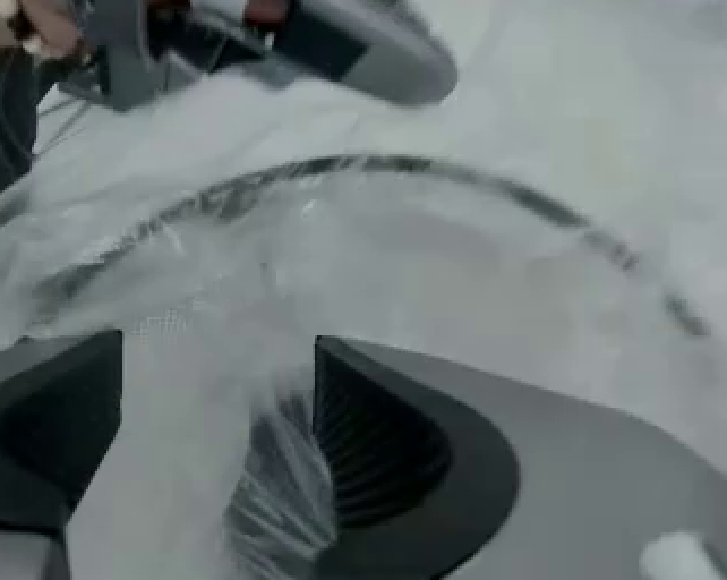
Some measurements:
Query: which one is more distant the spot at pixel x=141, y=30 or the spot at pixel x=420, y=46
Result: The spot at pixel x=420, y=46.
Query: which one is more distant the spot at pixel x=132, y=28 or the spot at pixel x=182, y=53
Result: The spot at pixel x=182, y=53.
Query: Find the distance between the spot at pixel x=159, y=30 and the camera.
Result: 3.3 inches.
